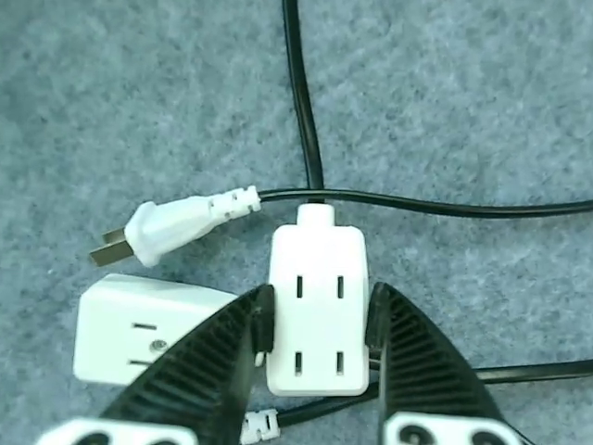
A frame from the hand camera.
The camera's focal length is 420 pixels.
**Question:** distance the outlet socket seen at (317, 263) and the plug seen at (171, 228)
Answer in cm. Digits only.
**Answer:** 4.7

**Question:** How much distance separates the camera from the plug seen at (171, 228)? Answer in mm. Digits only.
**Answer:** 131

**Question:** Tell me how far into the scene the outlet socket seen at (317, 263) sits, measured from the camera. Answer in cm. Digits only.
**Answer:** 12.2

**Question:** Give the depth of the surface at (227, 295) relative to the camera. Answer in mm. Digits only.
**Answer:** 143

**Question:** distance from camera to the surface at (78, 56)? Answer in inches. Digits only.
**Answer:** 5.5

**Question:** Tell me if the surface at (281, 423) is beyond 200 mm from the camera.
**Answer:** nope

